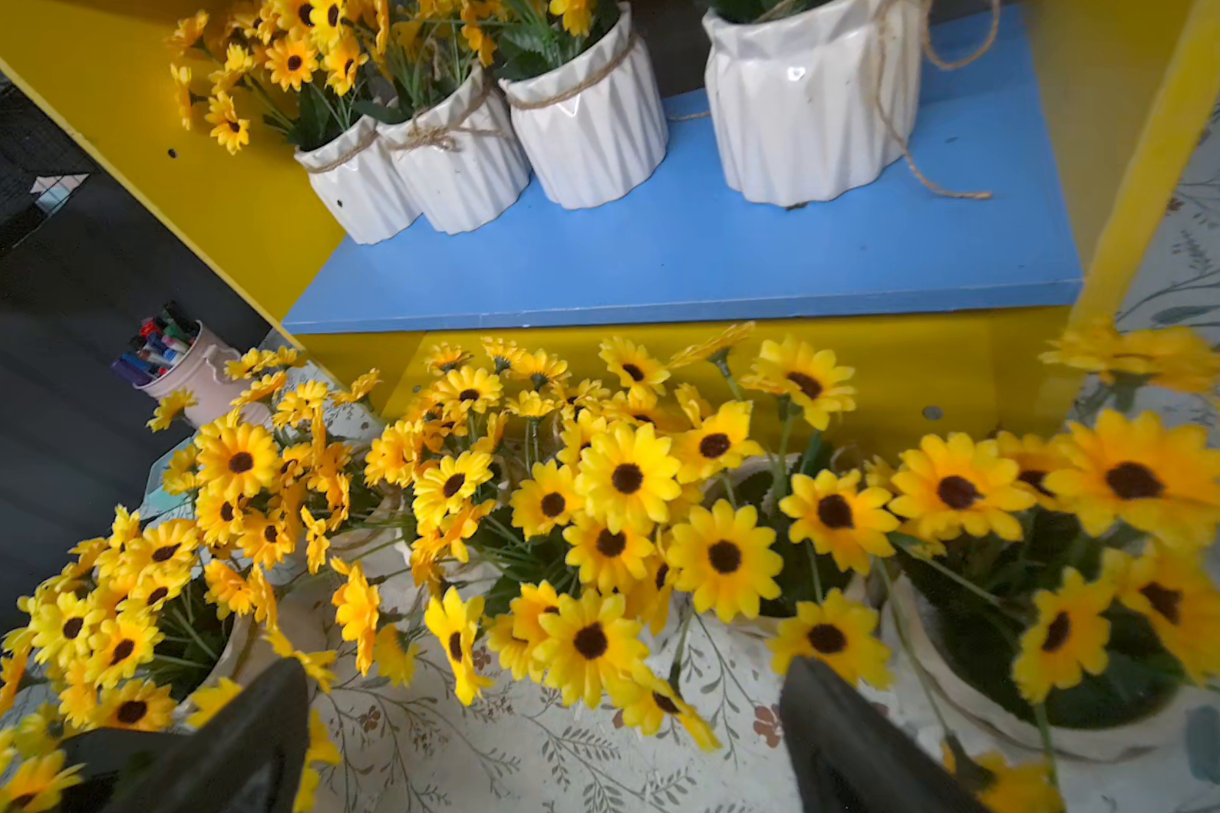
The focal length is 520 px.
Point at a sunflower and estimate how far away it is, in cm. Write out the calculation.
Position in the image: (1141, 475)
Endpoints: (1140, 529), (1156, 414)
Span in the image = sqrt((1156 - 1140)^2 + (529 - 414)^2) = 116 px
True span ≈ 3.1 cm
Depth = focal length * true span / span in the image = 520 * 3.1 / 116 = 13.9 cm
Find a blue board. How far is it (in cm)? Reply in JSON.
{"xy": [680, 251], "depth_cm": 28.0}
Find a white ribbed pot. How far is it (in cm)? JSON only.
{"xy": [793, 82], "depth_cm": 22.1}
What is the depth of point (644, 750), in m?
0.280
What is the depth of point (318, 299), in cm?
43.9
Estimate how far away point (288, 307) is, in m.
0.449
